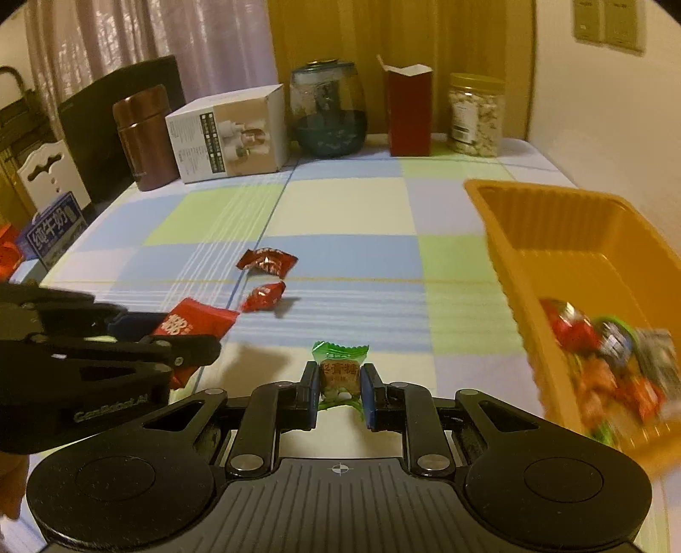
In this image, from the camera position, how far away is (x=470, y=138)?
0.446 metres

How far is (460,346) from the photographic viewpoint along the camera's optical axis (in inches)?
8.62

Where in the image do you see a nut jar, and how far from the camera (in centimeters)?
(474, 115), 41.6 centimeters

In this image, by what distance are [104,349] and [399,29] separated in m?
0.622

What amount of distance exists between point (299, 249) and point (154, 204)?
0.328 metres

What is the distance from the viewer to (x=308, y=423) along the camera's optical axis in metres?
0.087

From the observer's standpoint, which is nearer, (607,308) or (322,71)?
(607,308)

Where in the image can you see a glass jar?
(328, 110)

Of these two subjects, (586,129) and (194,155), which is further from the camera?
(194,155)

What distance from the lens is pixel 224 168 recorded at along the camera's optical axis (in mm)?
479

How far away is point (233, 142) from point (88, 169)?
691mm

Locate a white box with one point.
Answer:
[229,131]

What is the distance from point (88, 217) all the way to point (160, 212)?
0.629m

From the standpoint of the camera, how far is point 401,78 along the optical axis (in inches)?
14.97

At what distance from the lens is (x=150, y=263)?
1.122ft

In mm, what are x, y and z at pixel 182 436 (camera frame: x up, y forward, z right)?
(-32, 62, -35)

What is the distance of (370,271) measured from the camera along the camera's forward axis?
288 millimetres

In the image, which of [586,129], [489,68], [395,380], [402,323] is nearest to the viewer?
[395,380]

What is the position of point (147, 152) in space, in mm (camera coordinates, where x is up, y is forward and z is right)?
(261, 470, -349)

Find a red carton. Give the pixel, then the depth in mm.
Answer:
(409,115), 422 mm

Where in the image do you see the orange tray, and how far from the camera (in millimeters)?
(502, 238), 200 millimeters

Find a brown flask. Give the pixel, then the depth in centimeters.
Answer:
(145,136), 45.0 centimeters

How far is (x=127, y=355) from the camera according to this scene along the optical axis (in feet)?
0.351
